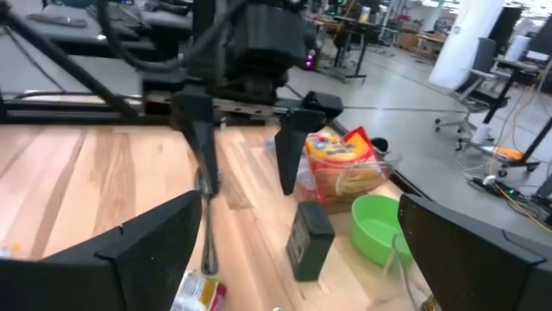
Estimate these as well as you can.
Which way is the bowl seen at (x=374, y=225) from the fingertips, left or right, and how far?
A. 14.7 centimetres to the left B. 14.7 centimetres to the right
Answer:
B
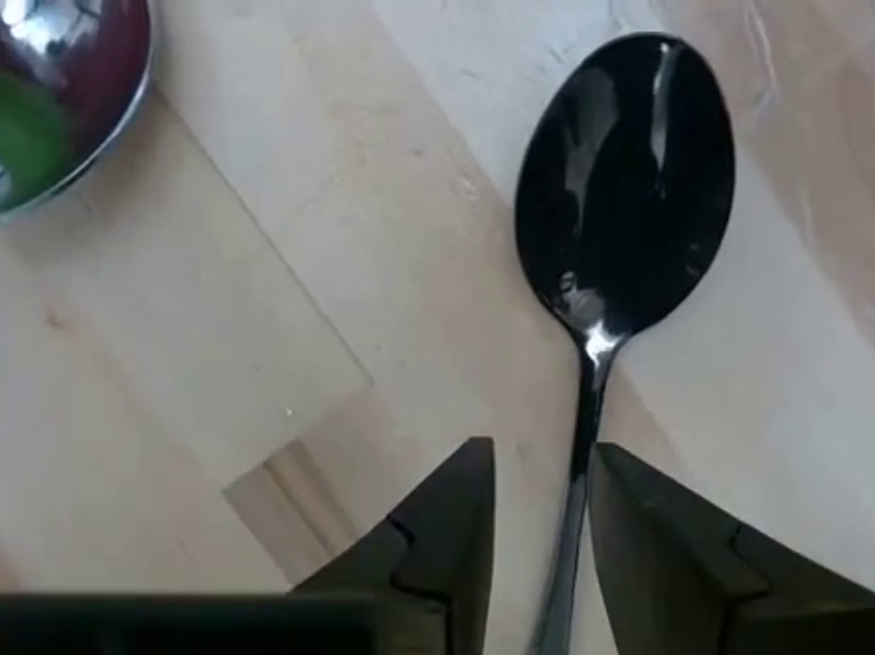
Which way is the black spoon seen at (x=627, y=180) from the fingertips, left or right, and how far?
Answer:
1.4 centimetres to the right
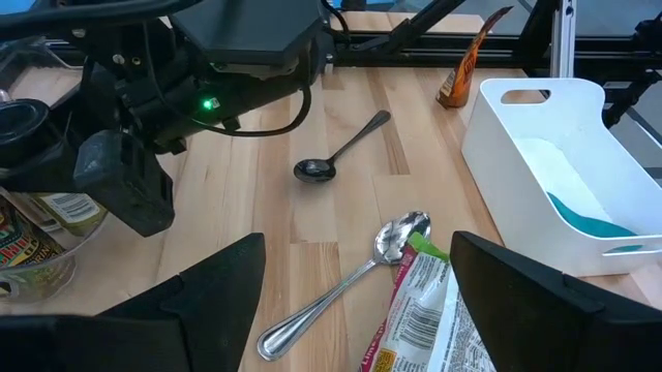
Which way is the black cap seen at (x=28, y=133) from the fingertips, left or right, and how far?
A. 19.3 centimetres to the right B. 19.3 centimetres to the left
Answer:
B
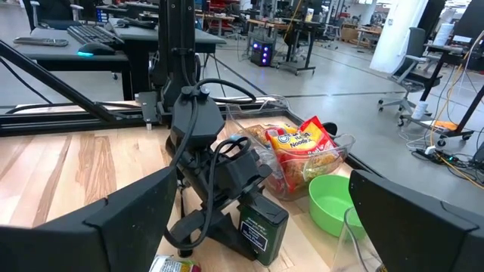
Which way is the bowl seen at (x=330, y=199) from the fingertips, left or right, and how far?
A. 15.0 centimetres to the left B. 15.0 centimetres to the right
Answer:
B
